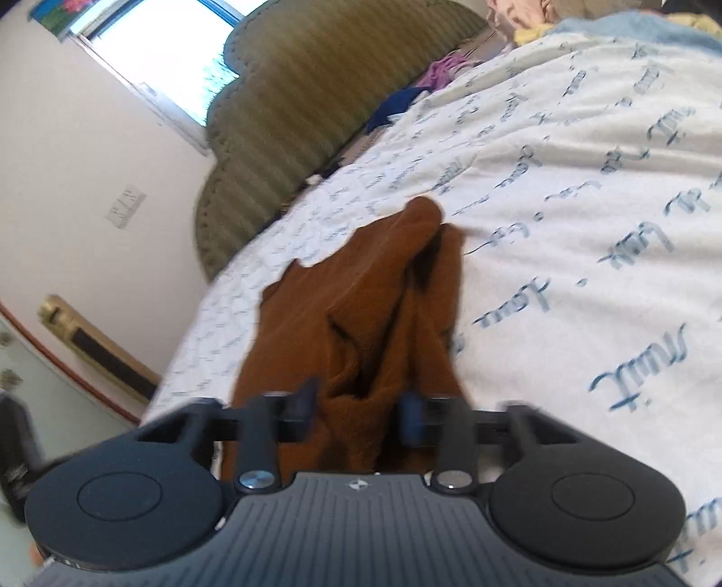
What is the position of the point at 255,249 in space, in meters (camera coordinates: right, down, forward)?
(-0.218, -0.114, 0.694)

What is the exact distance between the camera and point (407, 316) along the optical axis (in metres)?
0.164

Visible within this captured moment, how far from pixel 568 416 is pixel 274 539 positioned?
114 mm

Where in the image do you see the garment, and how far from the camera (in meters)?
[361, 294], 0.162 meters

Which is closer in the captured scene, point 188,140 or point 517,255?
point 517,255

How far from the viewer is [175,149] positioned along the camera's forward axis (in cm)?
110.5

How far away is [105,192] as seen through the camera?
3.342 ft

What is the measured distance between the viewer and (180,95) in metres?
1.083

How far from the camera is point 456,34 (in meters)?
1.375

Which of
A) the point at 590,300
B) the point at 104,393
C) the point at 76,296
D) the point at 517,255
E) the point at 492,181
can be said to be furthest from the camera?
the point at 104,393

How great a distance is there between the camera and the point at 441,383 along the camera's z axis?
138 millimetres

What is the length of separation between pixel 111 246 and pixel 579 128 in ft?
4.772

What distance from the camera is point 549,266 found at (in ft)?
0.509

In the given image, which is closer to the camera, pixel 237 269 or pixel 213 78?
pixel 237 269

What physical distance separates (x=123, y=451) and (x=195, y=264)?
4.359 ft

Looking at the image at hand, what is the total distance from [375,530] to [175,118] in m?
1.495

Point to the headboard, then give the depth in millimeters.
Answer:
(293, 113), 1199 millimeters

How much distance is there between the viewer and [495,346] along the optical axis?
0.155 metres

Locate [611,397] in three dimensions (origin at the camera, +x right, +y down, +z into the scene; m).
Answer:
(0.094, 0.035, 0.094)
